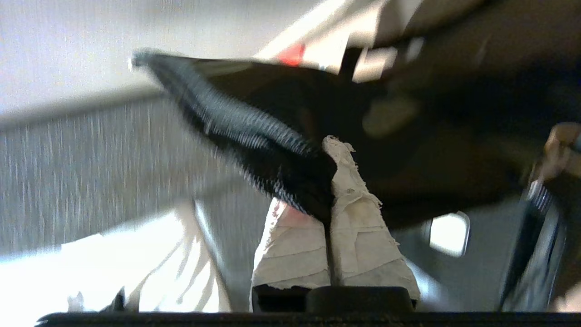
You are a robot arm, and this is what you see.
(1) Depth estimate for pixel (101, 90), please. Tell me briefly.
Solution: From the lens, pixel (101, 90) is about 570 mm away.
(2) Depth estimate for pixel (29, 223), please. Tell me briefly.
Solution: From the lens, pixel (29, 223) is about 577 mm away.
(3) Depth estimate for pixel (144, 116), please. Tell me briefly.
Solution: From the lens, pixel (144, 116) is about 653 mm away.
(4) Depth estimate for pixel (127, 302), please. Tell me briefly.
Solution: From the lens, pixel (127, 302) is about 692 mm away.
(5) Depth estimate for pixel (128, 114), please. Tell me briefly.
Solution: From the lens, pixel (128, 114) is about 641 mm away.
